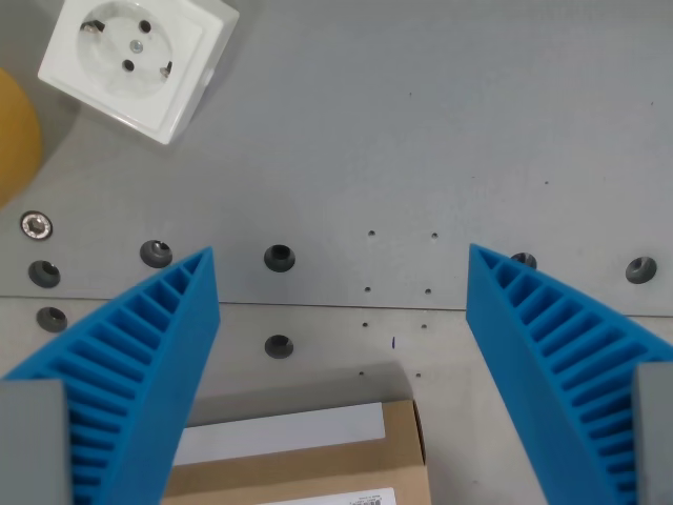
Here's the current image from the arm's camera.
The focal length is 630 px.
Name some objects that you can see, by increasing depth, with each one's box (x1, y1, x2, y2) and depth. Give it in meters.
white power socket: [38, 0, 239, 144]; 0.288 m
yellow round object: [0, 68, 42, 207]; 0.311 m
cardboard box: [162, 401, 431, 505]; 0.370 m

